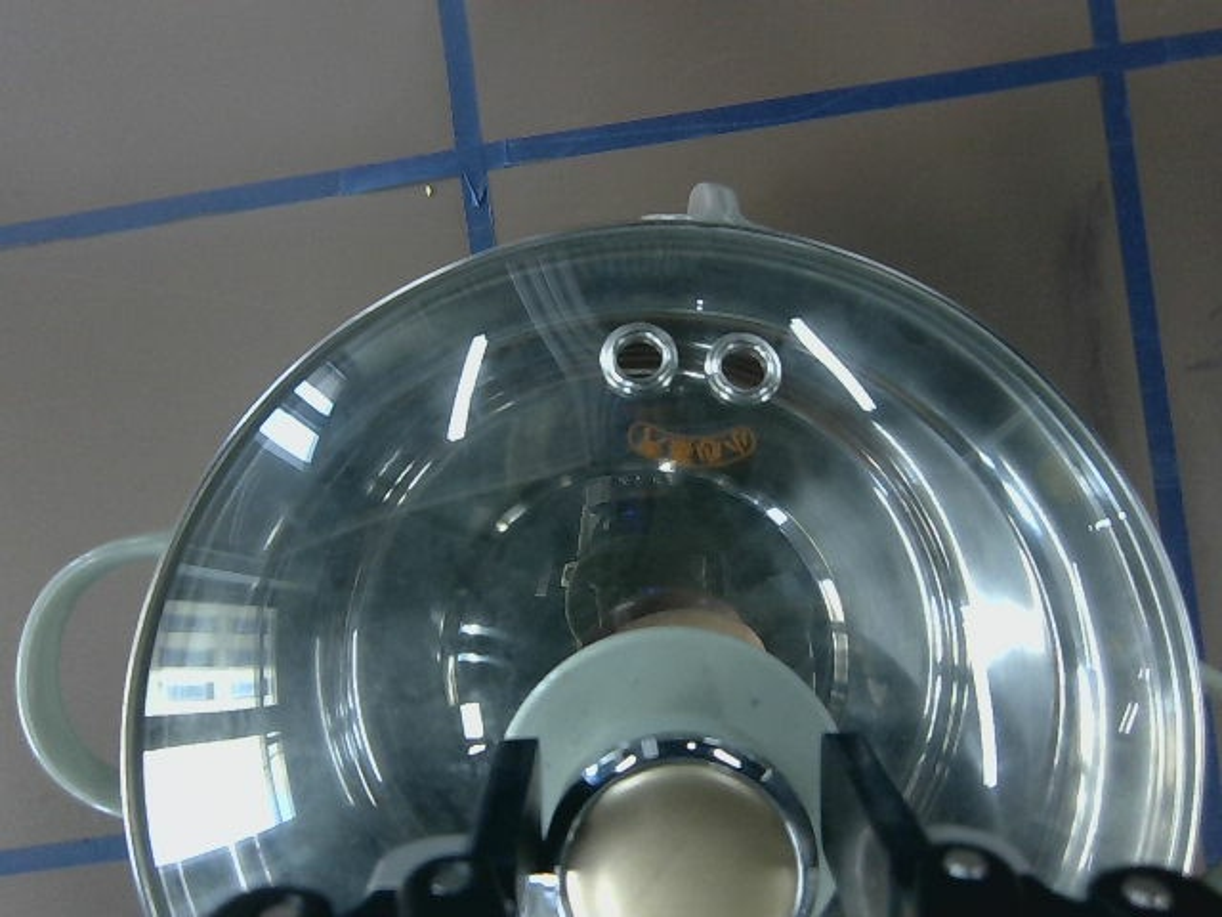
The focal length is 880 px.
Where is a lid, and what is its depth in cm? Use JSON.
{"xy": [739, 428], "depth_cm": 27.0}
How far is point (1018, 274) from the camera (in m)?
0.327
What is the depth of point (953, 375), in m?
0.191
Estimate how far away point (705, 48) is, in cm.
32.7
